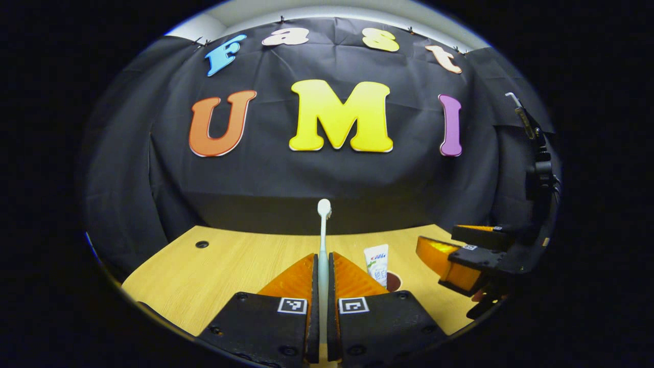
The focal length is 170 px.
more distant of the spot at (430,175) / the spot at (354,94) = spot at (430,175)
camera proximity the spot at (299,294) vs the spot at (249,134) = spot at (299,294)
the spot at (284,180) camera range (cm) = 52.5
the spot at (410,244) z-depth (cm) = 51.0
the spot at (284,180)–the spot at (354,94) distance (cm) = 41.1
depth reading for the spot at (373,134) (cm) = 50.8
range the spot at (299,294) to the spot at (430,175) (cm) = 65.8
